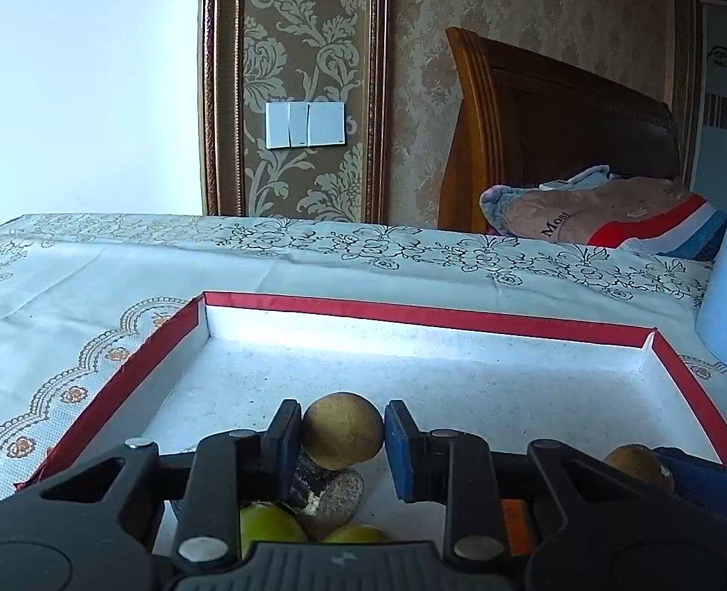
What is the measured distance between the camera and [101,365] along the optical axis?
0.277 metres

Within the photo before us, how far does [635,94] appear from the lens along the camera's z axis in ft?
5.648

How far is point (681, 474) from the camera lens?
13.3 cm

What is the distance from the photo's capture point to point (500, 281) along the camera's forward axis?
0.440 metres

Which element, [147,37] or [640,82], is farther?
[640,82]

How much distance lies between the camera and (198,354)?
0.964 feet

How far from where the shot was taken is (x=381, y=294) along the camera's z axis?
39.8 centimetres

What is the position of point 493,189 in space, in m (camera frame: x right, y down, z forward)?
(0.317, -0.257, 1.092)

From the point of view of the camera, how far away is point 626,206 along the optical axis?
1175 millimetres

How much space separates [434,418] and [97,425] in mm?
176

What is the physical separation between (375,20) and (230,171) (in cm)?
45.8

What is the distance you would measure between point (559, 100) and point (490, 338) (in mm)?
1312

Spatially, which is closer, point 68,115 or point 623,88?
point 68,115

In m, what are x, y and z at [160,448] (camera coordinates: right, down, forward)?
(-0.103, 0.078, 0.215)

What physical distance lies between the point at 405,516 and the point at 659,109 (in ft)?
8.311

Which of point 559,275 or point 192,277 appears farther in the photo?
point 559,275

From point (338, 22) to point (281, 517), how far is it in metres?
0.936

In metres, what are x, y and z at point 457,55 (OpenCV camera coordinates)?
(0.242, -0.606, 1.062)

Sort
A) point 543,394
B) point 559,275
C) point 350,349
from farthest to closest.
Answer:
point 559,275, point 350,349, point 543,394

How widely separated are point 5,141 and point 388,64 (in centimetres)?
80.1

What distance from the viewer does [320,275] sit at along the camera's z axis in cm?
42.5

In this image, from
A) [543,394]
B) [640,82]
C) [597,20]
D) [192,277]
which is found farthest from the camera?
[640,82]

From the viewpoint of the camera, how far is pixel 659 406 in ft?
0.837
